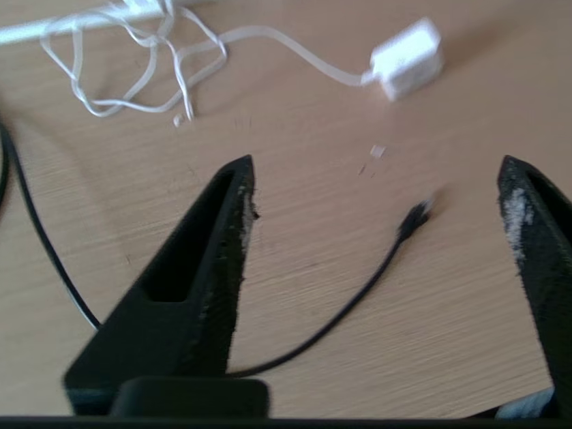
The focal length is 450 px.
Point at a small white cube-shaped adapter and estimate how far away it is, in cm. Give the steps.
Location: (408, 58)
Endpoints: (379, 79), (440, 40)
Span in the image = √((440 − 379)² + (79 − 40)²) = 72 px
Actual span ≈ 6.2 cm
Depth = focal length × actual span ÷ span in the image = 450 × 6.2 ÷ 72 = 38.8 cm
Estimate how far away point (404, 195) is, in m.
0.392
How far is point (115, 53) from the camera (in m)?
0.444
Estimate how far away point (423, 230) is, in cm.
38.2
